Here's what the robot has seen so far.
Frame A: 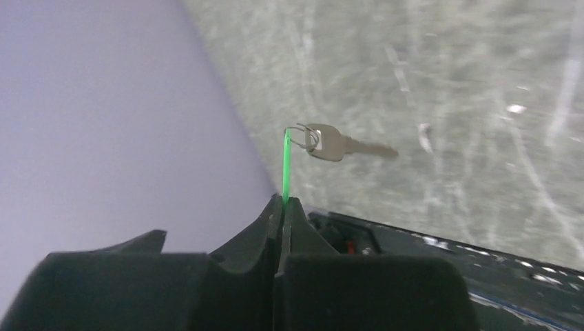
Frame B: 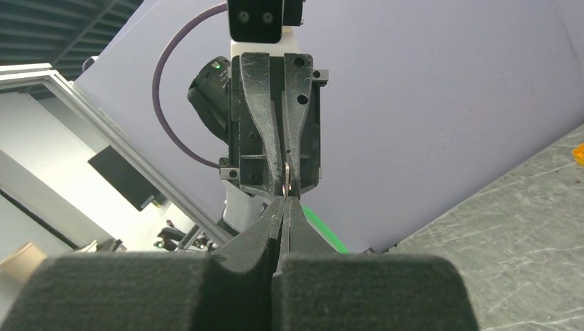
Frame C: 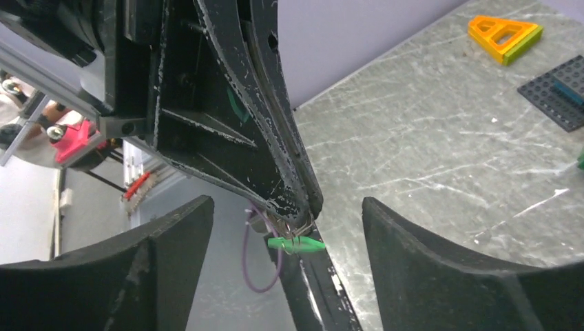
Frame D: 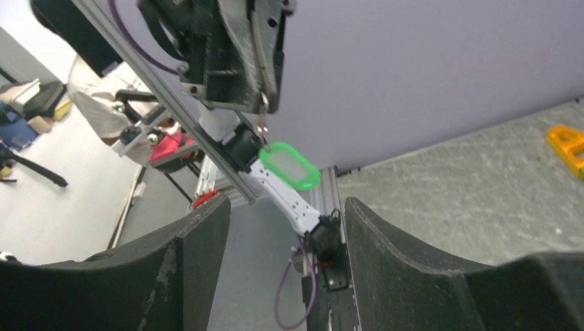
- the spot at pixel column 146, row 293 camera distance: 3 inches.
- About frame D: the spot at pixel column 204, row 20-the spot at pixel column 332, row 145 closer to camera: The spot at pixel column 204, row 20.
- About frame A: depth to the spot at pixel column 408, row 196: 14 inches.
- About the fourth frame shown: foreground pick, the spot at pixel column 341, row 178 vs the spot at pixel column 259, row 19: The spot at pixel column 259, row 19.
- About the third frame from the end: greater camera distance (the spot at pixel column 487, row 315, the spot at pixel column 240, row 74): The spot at pixel column 487, row 315.
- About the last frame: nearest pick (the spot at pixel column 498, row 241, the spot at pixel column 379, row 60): The spot at pixel column 498, row 241.
